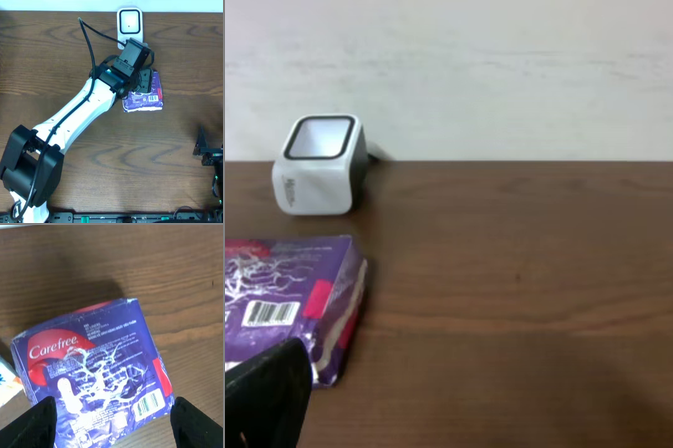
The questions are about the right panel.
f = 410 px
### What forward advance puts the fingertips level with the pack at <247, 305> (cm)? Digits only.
14.2

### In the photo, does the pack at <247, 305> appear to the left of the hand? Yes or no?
yes

